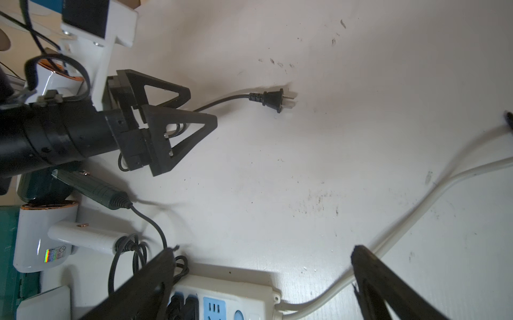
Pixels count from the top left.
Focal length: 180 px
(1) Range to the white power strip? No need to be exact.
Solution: It's about 22 cm away.
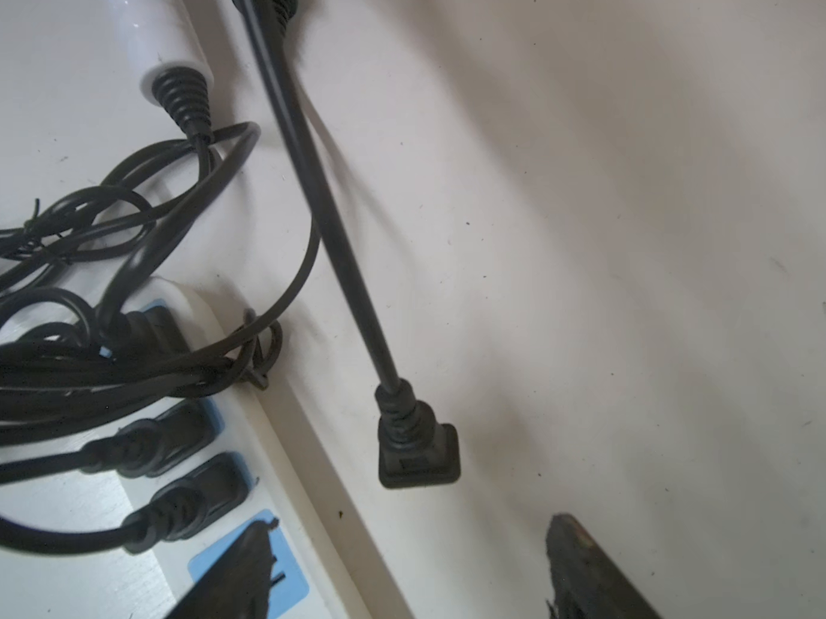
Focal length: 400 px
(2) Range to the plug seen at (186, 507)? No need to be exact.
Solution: It's about 14 cm away.
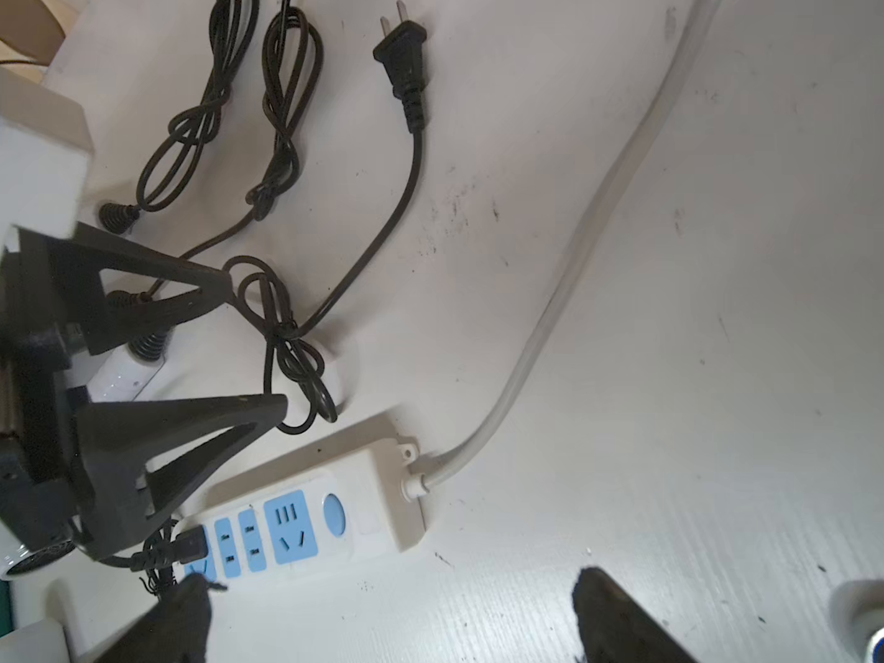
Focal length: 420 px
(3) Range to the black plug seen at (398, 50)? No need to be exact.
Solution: It's about 22 cm away.
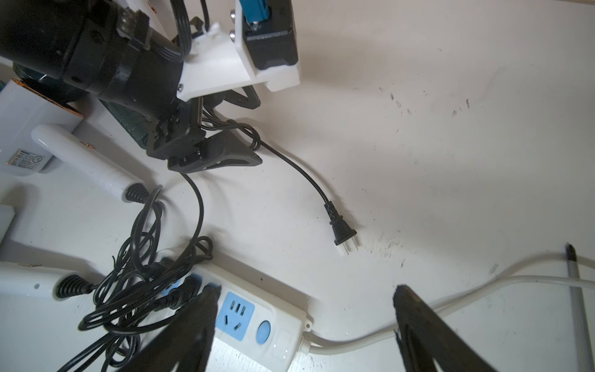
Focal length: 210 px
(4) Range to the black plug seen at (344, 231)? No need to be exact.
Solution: It's about 25 cm away.
